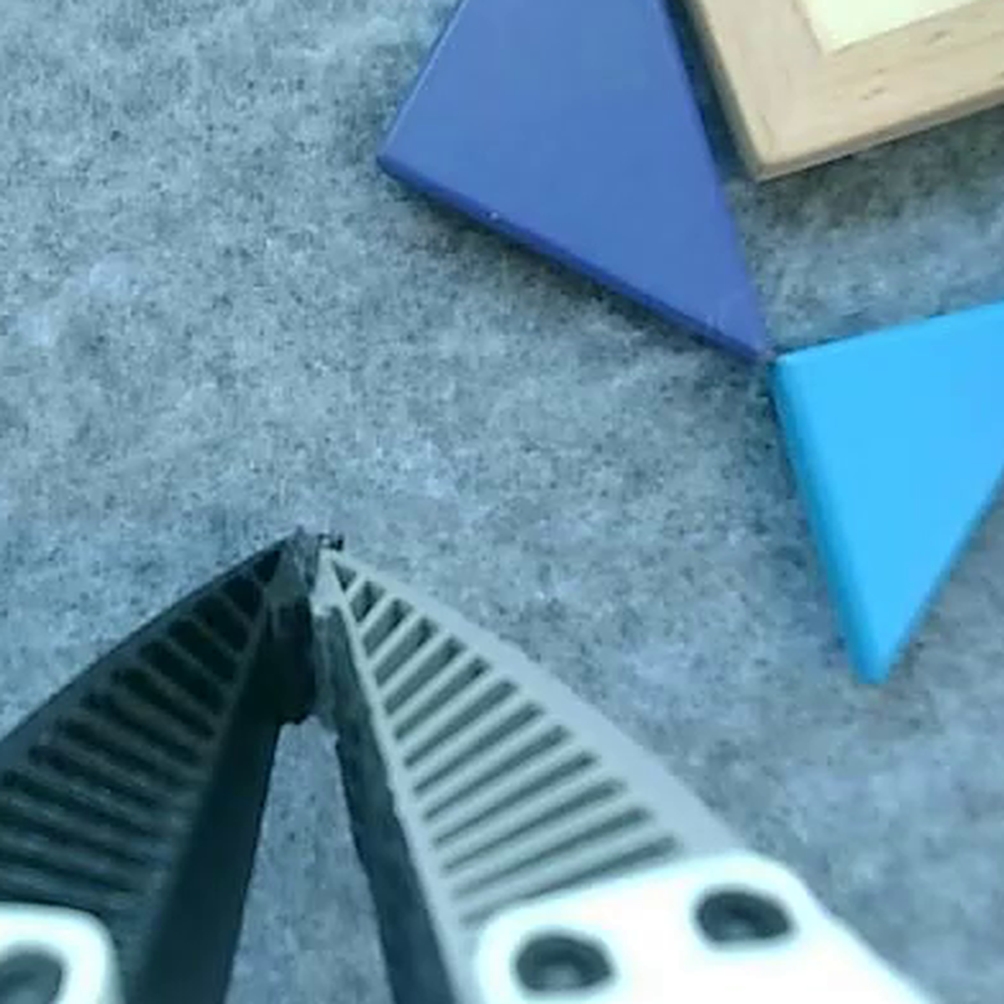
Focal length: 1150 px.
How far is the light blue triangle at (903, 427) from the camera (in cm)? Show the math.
Real size ≈ 2.3 cm
Edges: (785, 356), (1000, 485)
Size in pixels = sqrt((1000 - 785)^2 + (485 - 356)^2) = 251 px
Distance from the camera = focal length * real size / size in pixels = 1150 * 2.3 / 251 = 10.5 cm
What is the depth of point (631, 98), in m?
0.121
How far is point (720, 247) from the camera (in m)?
0.119
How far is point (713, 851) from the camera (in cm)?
7.9
